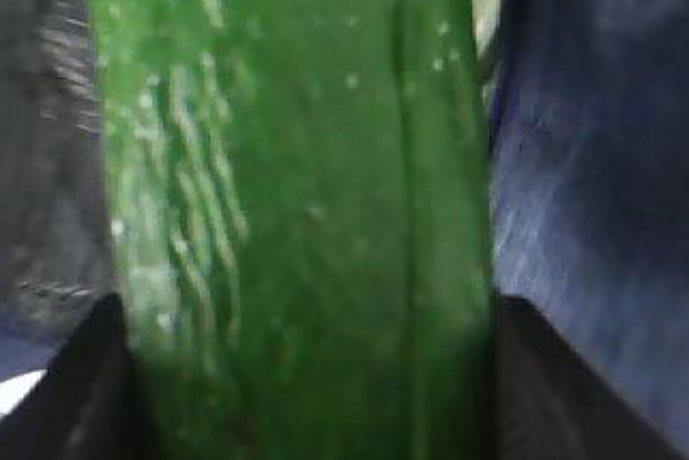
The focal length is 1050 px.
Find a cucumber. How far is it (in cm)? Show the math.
Position in the image: (284, 13)
Endpoints: (109, 189), (485, 153)
Apparent span = √((485 - 109)² + (189 - 153)²) = 378 px
Actual span ≈ 3.5 cm
Distance = focal length × actual span / apparent span = 1050 × 3.5 / 378 = 9.7 cm
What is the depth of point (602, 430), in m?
0.09
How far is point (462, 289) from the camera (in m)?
0.10
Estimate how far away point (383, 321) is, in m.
0.09
